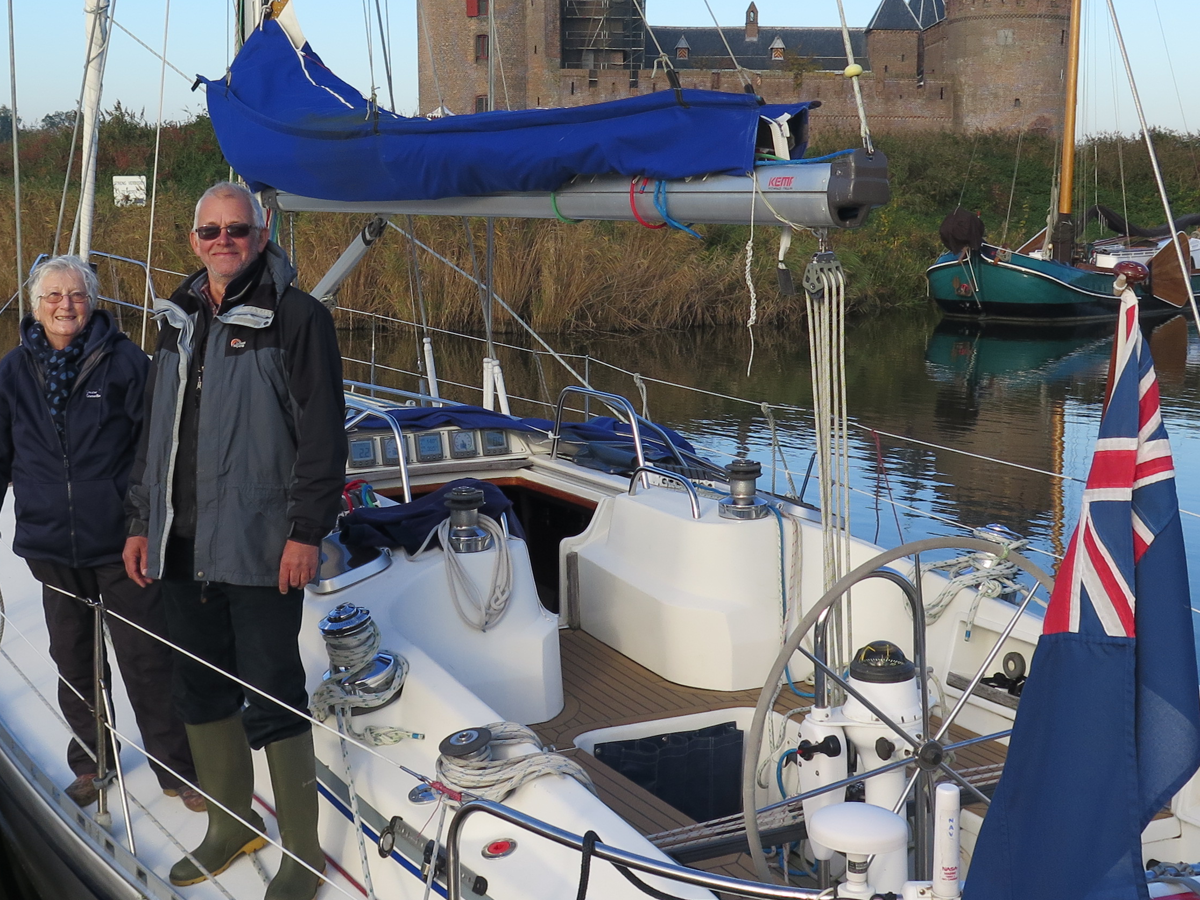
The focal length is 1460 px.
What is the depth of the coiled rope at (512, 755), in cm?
319.9
